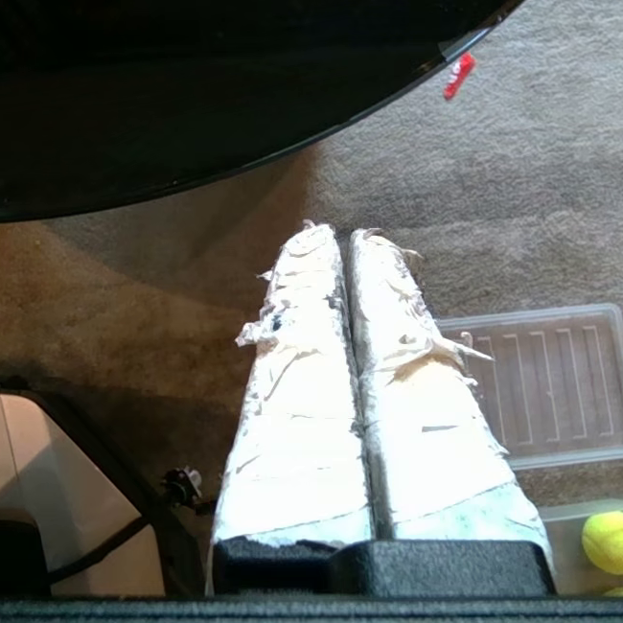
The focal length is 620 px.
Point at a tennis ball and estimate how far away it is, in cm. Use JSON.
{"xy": [613, 542], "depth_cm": 65.5}
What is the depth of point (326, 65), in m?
0.34
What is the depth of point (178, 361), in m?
0.73
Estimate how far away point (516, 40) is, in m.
0.80
